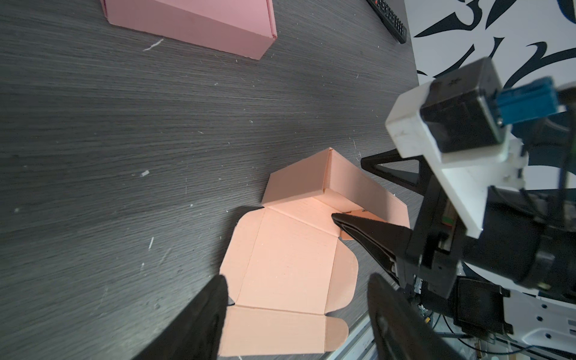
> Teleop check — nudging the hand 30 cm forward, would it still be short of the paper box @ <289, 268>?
No.
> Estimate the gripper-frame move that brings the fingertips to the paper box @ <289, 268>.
0.6 cm left, 12.8 cm down, 11.6 cm forward.
